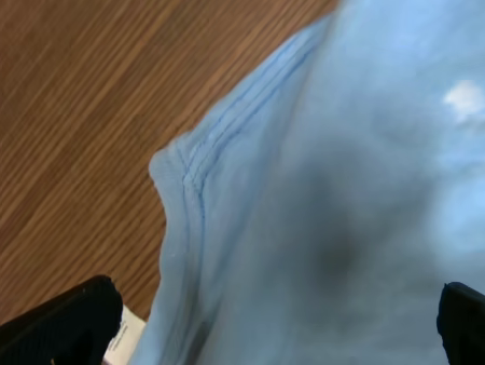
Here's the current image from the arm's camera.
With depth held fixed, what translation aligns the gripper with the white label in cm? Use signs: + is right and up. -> -7.3, -7.4
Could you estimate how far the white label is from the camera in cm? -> 16.4
